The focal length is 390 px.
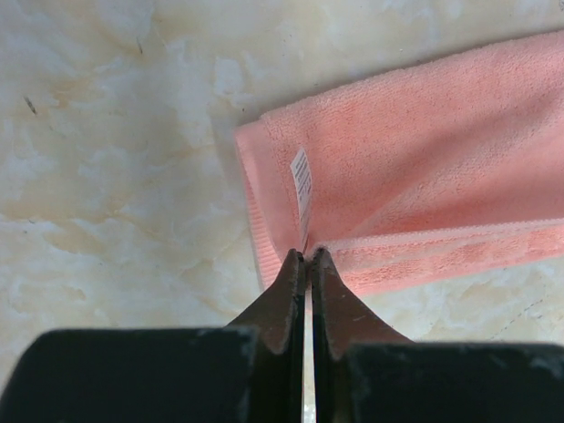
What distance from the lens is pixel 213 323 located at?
22.7cm

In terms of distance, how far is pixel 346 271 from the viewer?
21.8 cm

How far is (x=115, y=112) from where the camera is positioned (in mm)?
189

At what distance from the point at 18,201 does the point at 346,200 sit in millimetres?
162

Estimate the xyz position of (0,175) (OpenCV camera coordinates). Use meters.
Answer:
(-0.132, -0.017, 0.194)

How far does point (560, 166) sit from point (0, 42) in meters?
0.286

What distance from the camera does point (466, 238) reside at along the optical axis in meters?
0.222

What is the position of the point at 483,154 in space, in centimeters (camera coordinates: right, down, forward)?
(10.7, -3.0, 20.1)

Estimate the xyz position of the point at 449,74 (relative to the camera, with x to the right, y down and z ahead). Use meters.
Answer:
(0.083, -0.068, 0.189)

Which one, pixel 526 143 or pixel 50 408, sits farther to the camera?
pixel 526 143

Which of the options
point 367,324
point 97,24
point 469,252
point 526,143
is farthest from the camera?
point 469,252

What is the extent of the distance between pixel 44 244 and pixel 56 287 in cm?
2.4

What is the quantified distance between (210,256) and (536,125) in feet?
0.614

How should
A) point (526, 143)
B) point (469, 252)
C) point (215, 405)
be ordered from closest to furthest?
point (215, 405) → point (526, 143) → point (469, 252)

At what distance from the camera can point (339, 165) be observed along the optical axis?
201 millimetres

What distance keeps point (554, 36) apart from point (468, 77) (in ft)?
0.165

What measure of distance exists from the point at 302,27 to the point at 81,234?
5.87 inches

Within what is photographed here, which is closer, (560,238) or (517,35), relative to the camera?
(517,35)

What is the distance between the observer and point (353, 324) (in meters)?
0.080

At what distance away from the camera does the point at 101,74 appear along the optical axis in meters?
0.184

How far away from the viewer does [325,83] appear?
0.192 meters

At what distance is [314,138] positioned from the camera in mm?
195

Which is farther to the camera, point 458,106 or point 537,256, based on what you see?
point 537,256
